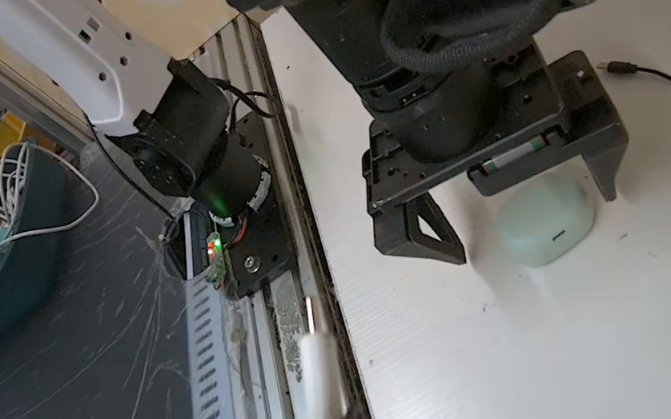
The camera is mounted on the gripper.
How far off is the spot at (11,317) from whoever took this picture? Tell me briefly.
The estimated depth of the spot at (11,317) from the camera is 61.2 cm.
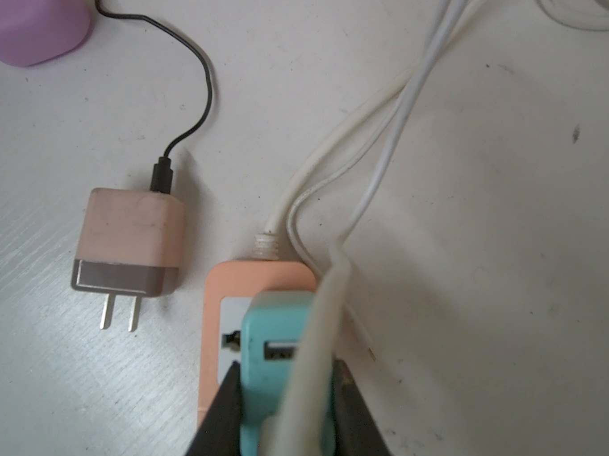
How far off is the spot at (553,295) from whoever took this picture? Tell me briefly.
The estimated depth of the spot at (553,295) from the camera is 17.4 cm.
